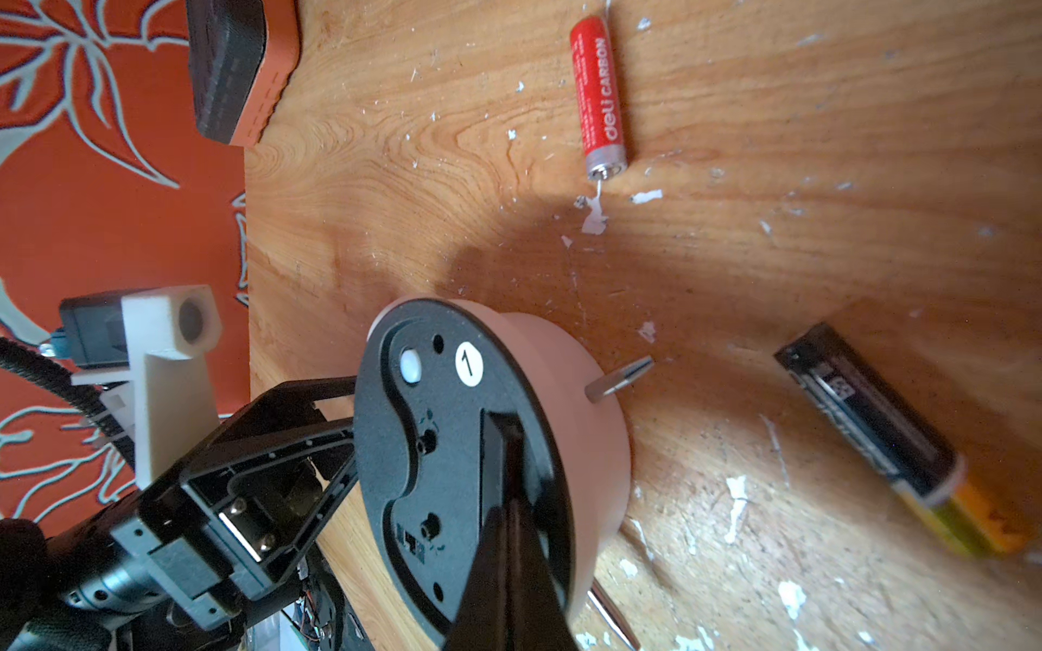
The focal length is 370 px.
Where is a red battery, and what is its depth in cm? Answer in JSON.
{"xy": [601, 96], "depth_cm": 12.1}
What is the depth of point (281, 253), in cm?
41.2
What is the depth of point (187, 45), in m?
0.480
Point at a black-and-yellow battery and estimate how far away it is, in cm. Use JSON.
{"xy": [896, 446], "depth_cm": 7.8}
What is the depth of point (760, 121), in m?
0.101
